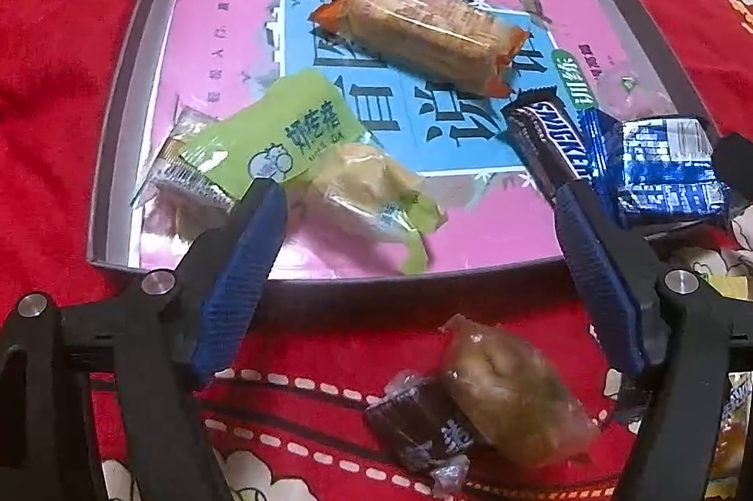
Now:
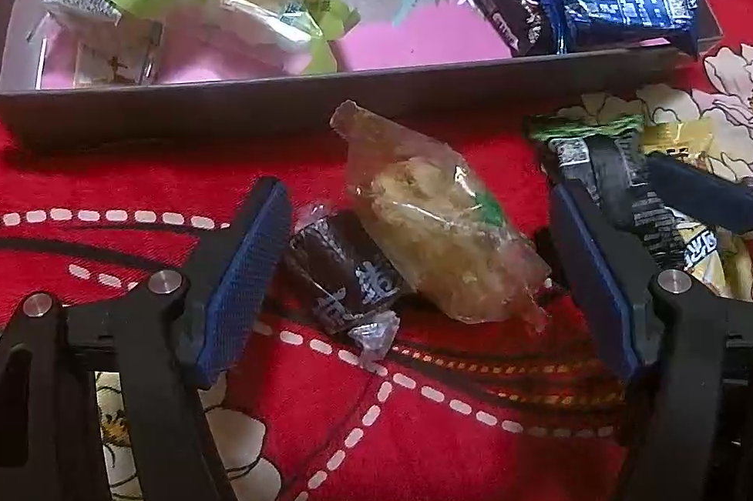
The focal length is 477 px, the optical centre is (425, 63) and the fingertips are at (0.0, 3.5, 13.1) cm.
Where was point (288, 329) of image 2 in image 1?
[373, 467]
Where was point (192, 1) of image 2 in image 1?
[296, 191]
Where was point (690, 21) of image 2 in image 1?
[724, 206]
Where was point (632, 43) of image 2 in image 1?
[674, 226]
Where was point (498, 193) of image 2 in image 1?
[560, 373]
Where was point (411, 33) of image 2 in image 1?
[484, 219]
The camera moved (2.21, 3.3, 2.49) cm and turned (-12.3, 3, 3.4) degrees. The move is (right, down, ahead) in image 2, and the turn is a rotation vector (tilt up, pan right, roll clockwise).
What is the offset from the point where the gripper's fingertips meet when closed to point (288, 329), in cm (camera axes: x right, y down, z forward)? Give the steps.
Same point in image 1: (373, 467)
Lens distortion: too large to triangulate
Depth by eye ~ 11.3 cm
Right of the camera ~ -3.8 cm
Down from the camera ~ 7.4 cm
Offset = (right, down, depth) - fingertips = (-3.8, 7.4, 11.3) - (0.0, 3.5, 13.1) = (-3.8, 3.9, -1.8) cm
If I closed now, would that point be between the fingertips? no
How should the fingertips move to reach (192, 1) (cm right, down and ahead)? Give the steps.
Same point in image 1: (296, 191)
Lens distortion: too large to triangulate
Depth by eye ~ 13.6 cm
Right of the camera ~ -7.3 cm
Down from the camera ~ -1.9 cm
Offset = (right, down, depth) - fingertips = (-7.3, -1.9, 13.6) - (0.0, 3.5, 13.1) = (-7.3, -5.4, 0.5) cm
If I closed now, would that point be between the fingertips? no
